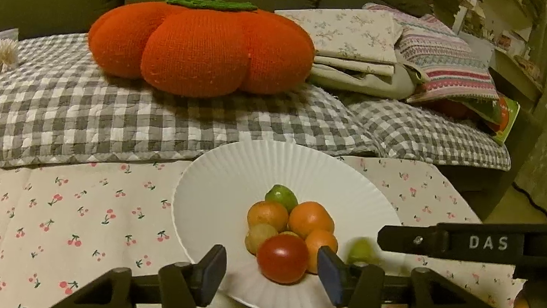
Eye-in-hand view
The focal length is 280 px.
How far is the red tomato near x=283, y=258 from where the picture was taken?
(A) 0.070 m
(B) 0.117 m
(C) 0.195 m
(C)
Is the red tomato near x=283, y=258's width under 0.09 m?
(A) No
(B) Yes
(B)
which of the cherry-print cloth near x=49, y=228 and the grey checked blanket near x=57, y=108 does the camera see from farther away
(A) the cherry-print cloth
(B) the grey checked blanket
(B)
